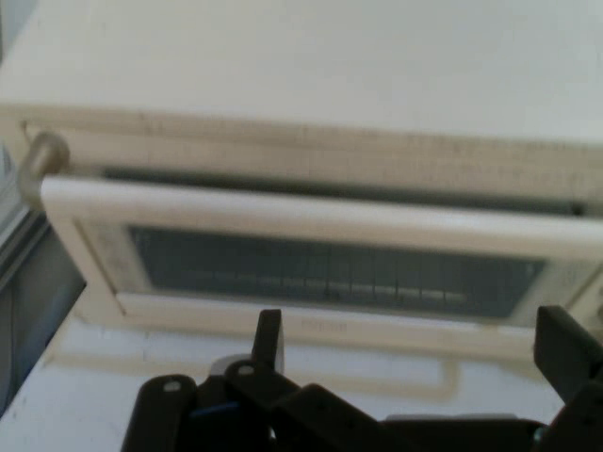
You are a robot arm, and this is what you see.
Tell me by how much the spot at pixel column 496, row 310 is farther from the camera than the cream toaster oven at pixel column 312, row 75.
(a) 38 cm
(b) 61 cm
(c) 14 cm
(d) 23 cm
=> c
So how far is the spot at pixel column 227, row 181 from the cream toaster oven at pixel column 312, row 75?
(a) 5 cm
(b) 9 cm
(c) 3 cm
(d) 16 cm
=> b
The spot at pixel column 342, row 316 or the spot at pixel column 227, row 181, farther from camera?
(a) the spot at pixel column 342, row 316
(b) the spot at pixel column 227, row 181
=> a
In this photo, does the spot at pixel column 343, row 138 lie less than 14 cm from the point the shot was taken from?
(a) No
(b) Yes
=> a
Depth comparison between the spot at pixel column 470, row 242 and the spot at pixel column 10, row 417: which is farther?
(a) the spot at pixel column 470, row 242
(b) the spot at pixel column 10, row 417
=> b
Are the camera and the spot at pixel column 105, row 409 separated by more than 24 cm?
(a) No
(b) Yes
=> b
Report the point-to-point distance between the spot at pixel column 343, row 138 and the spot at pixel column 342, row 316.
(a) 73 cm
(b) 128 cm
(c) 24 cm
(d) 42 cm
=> c
